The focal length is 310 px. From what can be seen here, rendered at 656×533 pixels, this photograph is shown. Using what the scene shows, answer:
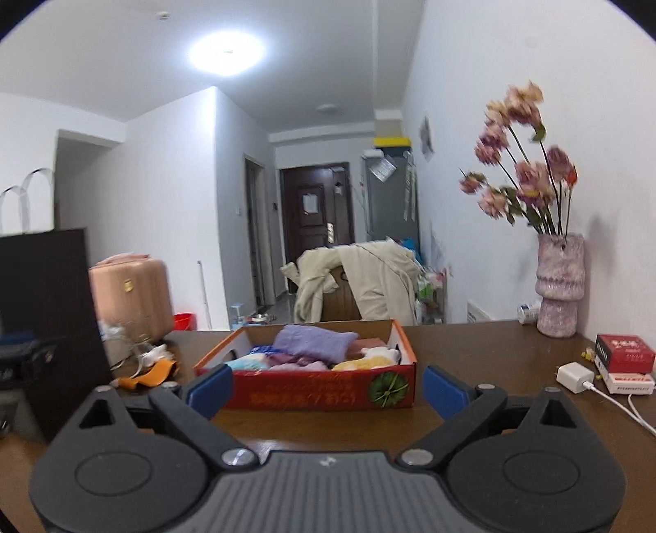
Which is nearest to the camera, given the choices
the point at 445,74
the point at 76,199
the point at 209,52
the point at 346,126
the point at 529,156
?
the point at 529,156

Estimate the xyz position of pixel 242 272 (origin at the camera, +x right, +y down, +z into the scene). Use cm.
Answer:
(-101.4, -26.5, 343.7)

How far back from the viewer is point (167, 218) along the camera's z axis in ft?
9.29

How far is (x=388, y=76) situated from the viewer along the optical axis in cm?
245.3

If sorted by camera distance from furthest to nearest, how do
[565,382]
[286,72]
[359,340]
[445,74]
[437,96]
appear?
[286,72] > [437,96] > [445,74] > [359,340] > [565,382]

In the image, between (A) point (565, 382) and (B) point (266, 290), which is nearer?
(A) point (565, 382)

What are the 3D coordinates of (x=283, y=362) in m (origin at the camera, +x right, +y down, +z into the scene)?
(-0.079, 0.114, 0.505)

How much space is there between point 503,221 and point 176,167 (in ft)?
9.95

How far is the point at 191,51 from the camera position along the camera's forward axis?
1765 millimetres

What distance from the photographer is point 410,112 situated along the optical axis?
8.626 ft

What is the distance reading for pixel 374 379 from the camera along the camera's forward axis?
15.67 inches

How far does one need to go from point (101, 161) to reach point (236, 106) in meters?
1.89

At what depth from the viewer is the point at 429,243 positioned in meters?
2.57

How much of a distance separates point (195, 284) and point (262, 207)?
1.73 meters

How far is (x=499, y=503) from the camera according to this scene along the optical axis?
3.8cm

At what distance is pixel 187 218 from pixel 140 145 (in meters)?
1.19

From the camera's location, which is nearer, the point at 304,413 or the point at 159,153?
the point at 304,413

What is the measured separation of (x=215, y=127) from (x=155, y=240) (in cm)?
136.6

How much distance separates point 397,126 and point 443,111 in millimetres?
2121

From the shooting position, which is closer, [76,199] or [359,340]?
[359,340]

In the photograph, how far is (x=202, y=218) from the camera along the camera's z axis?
2.80 m

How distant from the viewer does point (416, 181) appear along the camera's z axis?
2.89 meters

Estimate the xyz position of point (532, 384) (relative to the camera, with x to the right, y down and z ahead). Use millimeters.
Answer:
(334, 147, 405)
